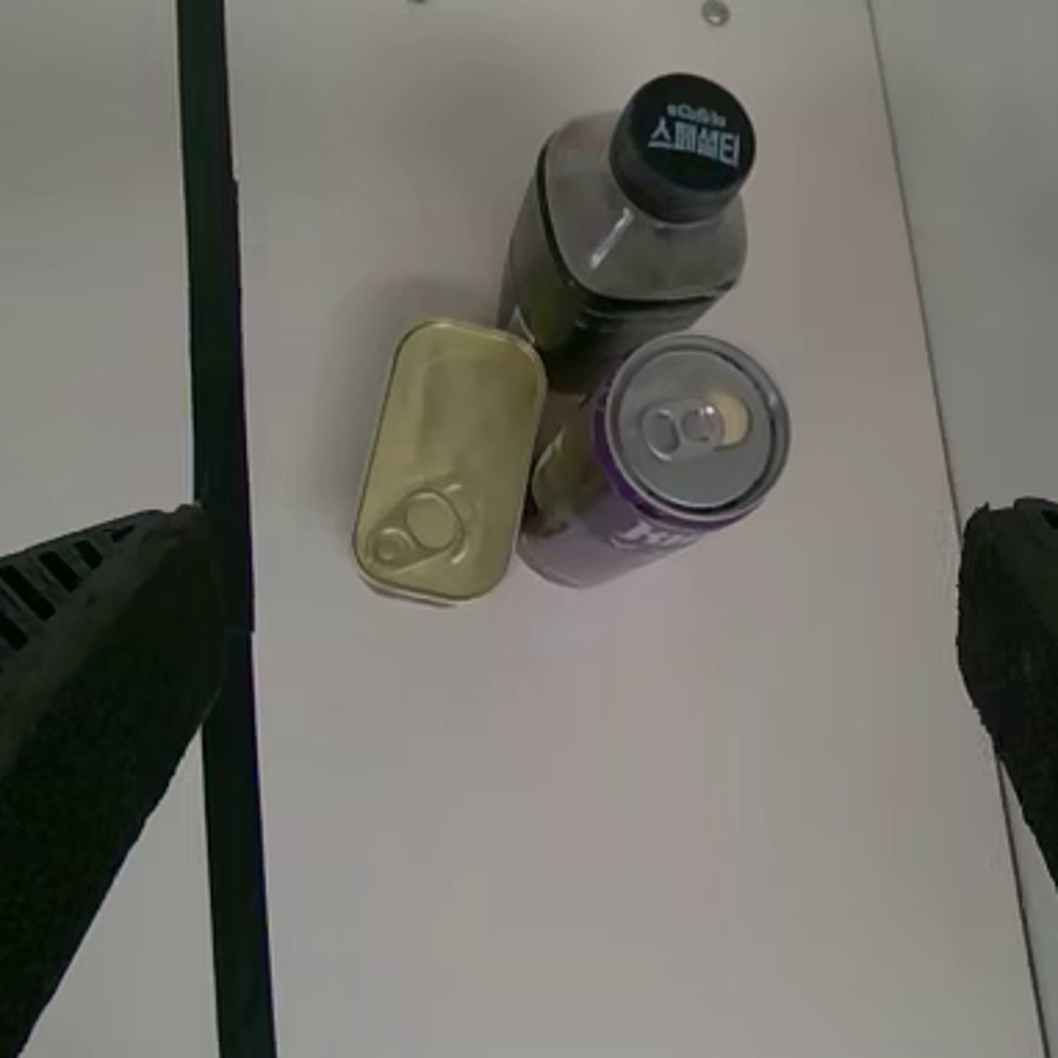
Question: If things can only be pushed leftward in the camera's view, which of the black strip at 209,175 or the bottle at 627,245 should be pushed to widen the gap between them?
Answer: the black strip

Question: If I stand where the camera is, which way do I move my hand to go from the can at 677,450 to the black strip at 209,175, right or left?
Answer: left

